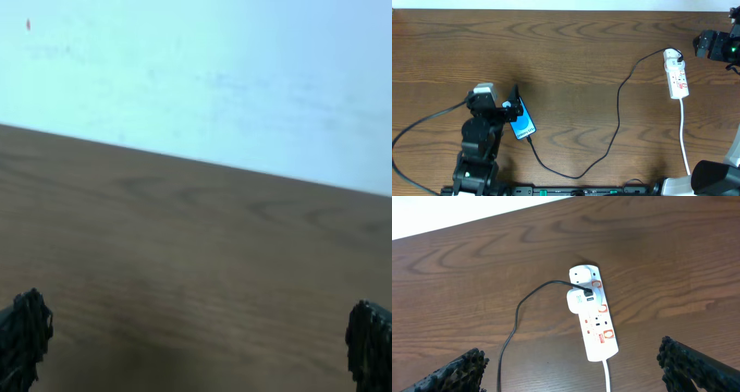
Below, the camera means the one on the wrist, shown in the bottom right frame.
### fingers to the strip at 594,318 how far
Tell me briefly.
Approximately 28.5 centimeters.

